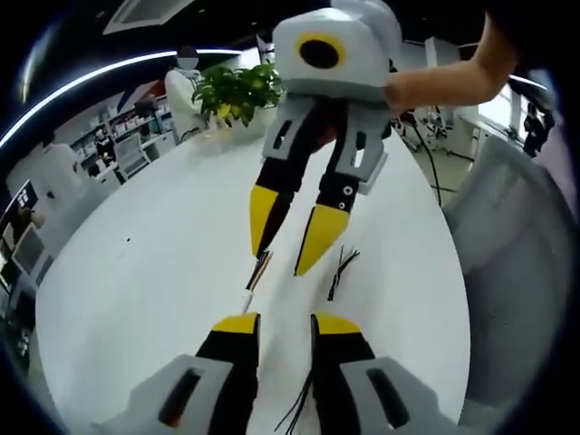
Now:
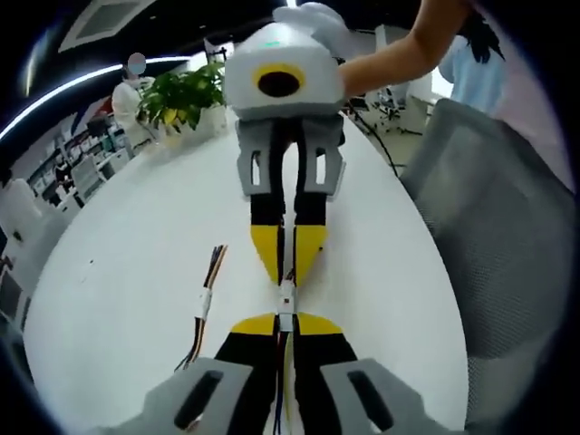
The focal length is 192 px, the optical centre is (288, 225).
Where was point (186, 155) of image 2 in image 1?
[236, 150]
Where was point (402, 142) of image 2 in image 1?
[447, 164]
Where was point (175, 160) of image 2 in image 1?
[224, 154]
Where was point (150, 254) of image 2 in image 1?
[193, 244]
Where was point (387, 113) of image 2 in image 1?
[434, 131]
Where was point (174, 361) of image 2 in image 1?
hidden
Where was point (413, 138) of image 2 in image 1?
[457, 160]
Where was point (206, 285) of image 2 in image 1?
[248, 288]
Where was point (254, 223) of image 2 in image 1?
moved
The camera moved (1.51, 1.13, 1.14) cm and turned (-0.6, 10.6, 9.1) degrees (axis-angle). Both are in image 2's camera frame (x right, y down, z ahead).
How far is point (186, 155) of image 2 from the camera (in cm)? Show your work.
Match in image 1: (236, 150)
Lens distortion: too large to triangulate
Depth by eye: about 52.5 cm
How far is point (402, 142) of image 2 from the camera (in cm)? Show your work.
Match in image 1: (447, 164)
Lens distortion: too large to triangulate
Depth by eye: about 237.9 cm
